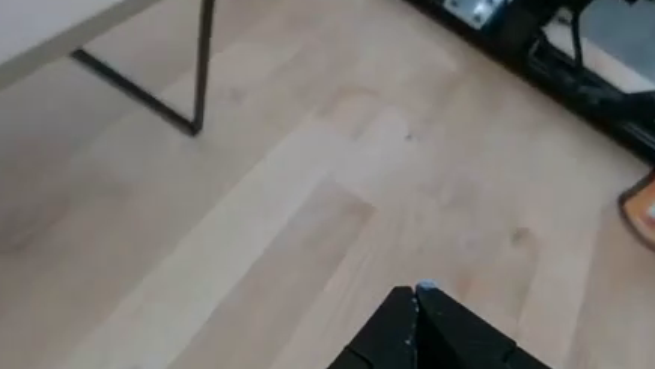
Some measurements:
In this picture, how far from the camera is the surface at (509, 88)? Roughly 53.8 cm
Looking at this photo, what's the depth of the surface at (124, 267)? Roughly 30.6 cm
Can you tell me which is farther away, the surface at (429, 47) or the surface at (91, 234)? The surface at (429, 47)
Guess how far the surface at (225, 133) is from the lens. Roughly 38.9 cm
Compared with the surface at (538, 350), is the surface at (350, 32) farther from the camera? Yes
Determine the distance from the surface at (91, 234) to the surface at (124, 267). Roughly 3.1 cm
